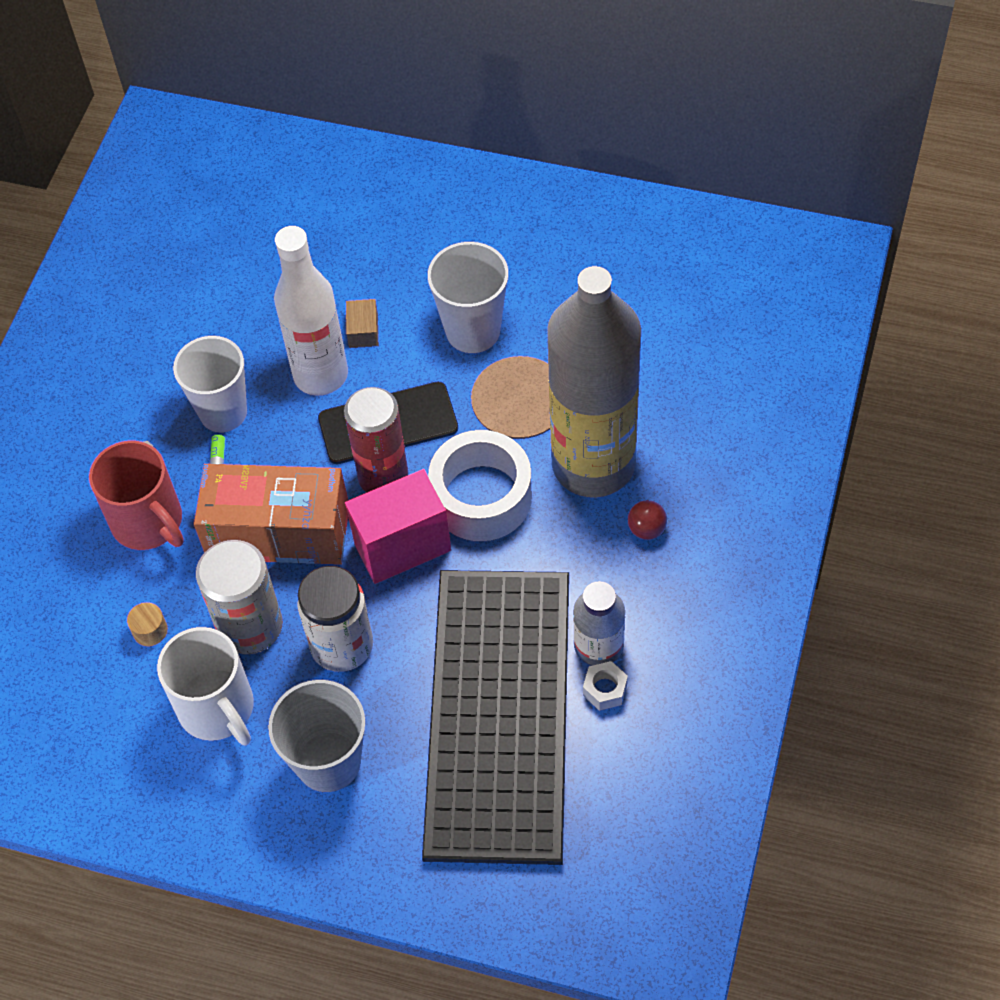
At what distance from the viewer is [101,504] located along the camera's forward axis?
1828 mm

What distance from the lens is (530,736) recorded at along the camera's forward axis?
5.744 ft

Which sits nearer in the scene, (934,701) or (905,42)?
(905,42)

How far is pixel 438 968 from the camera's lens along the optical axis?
2.537 meters

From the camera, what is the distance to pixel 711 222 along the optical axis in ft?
6.795

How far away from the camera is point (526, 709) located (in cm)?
176.2

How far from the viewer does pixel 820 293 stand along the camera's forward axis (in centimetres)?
201.5

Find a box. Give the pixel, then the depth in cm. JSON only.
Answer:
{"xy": [275, 511], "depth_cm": 181.7}

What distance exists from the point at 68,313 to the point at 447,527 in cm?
53.2

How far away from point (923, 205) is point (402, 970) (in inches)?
62.12

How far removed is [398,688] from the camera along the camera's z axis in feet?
5.895

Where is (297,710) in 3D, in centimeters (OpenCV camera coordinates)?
(-19.0, 19.7, 172.6)

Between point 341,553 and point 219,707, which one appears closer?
point 219,707

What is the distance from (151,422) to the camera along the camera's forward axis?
6.450 feet

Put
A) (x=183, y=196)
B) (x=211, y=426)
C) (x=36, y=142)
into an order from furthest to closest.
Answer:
(x=36, y=142) → (x=183, y=196) → (x=211, y=426)

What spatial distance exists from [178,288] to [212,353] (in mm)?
164

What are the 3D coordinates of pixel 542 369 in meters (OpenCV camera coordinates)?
(0.046, -0.140, 1.975)

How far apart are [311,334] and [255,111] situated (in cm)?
43.3
